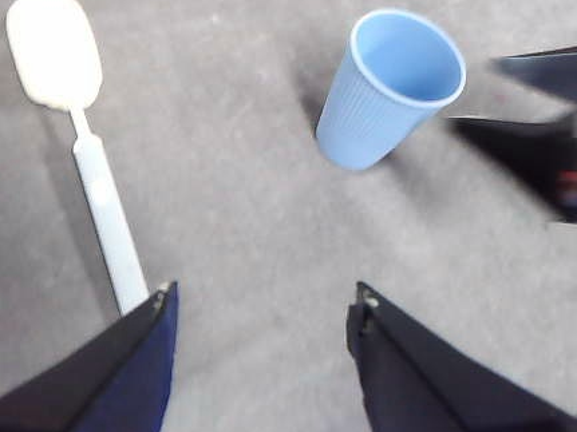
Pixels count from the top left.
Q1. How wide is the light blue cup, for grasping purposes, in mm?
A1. around 72 millimetres

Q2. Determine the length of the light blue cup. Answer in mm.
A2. around 119 millimetres

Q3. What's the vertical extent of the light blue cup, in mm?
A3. around 117 millimetres

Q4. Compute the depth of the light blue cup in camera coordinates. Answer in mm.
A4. around 452 millimetres

